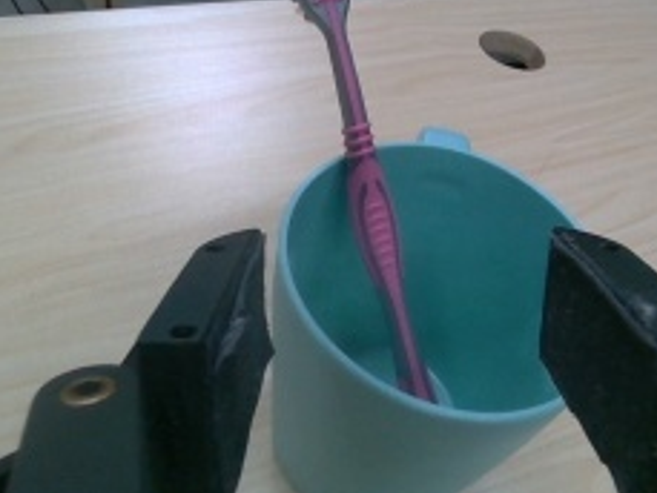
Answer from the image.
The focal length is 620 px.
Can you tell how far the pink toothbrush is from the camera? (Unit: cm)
16.9 cm from the camera.
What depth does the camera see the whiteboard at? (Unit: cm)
There isn't a whiteboard in this view.
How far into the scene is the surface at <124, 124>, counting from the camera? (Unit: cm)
Close to 31.3 cm.
